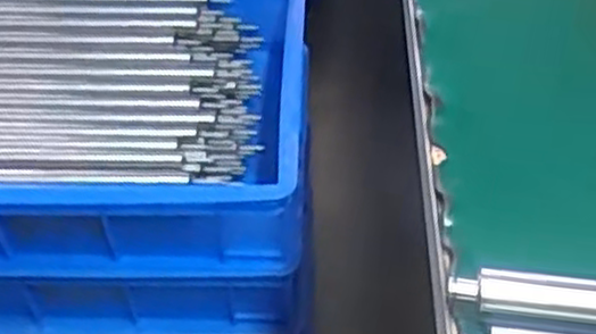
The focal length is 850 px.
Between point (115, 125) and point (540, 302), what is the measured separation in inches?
20.05

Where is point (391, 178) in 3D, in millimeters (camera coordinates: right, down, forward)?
(159, 19, 1449)

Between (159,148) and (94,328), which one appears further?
(94,328)

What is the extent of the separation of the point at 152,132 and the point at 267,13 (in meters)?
0.213

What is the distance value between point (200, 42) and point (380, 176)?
688 mm

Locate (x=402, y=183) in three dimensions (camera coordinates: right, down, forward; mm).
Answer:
(176, 27, 1447)

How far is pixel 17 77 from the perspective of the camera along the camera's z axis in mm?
780

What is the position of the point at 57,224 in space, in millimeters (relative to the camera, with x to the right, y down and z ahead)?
(-198, 47, 708)

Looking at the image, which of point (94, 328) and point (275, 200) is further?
point (94, 328)

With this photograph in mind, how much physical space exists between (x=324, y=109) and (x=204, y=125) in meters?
0.715

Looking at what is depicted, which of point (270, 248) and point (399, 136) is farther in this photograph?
point (399, 136)

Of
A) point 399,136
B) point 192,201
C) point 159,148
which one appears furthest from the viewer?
point 399,136

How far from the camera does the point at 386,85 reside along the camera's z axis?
1.370 meters

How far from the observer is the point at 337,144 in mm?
1469

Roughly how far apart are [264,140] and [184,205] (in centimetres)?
15.4

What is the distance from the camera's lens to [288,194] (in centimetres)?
66.7

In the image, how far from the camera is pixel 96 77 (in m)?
0.784

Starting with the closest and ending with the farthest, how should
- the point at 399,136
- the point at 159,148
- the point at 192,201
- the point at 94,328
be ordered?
the point at 192,201 < the point at 159,148 < the point at 94,328 < the point at 399,136

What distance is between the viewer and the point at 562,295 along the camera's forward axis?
30.8 cm

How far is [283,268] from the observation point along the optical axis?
0.730 metres

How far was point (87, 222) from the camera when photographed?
2.319ft

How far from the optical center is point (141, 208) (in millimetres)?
669

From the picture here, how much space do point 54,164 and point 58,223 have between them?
0.049m
